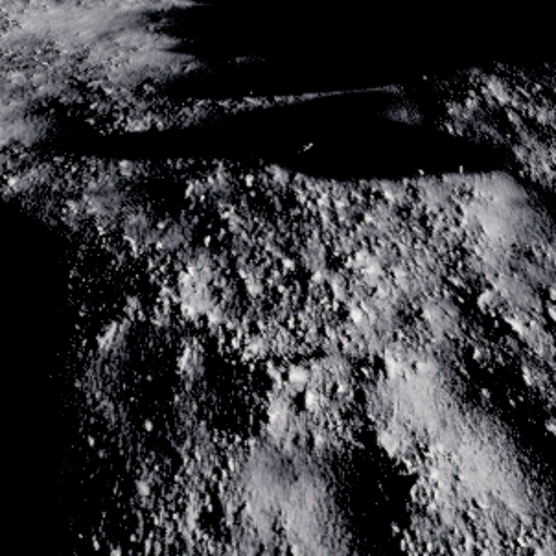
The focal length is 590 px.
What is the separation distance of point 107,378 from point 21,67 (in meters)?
4.25

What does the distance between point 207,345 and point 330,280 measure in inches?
35.7

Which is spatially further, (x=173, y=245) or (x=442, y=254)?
(x=442, y=254)

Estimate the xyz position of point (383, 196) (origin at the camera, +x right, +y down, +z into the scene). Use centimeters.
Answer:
(81, -62, 435)

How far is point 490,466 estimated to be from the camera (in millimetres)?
2947

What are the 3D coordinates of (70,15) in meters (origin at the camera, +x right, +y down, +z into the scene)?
(-2.53, -3.26, 7.56)

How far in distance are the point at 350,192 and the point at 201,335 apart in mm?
1707

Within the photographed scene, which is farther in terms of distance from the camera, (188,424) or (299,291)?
(299,291)

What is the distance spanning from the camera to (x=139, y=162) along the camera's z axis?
174 inches

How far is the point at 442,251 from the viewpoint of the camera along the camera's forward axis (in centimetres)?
402

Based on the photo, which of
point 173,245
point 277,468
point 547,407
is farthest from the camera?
point 173,245

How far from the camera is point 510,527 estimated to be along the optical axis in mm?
2744

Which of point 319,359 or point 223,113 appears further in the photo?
point 223,113

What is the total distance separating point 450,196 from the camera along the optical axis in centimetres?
448

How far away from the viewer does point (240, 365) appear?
317 centimetres

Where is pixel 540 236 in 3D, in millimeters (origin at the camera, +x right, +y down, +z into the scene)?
(2010, -316, 4304)

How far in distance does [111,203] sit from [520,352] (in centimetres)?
276

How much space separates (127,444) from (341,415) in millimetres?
1041

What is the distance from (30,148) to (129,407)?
253 cm

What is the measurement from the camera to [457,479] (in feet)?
9.44

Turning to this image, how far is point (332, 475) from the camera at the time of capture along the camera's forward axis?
9.24 ft

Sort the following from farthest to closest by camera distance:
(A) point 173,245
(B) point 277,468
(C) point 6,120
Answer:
1. (C) point 6,120
2. (A) point 173,245
3. (B) point 277,468

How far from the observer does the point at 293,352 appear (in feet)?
10.7
